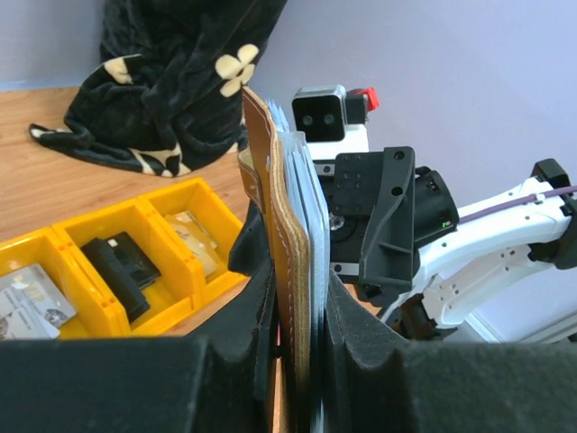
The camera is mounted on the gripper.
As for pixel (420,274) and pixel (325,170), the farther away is pixel (420,274).
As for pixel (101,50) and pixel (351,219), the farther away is pixel (101,50).
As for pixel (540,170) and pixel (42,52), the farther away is pixel (42,52).
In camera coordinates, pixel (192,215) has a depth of 0.678 meters.
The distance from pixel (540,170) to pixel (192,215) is 0.519 meters.
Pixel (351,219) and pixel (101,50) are 0.601 meters apart.
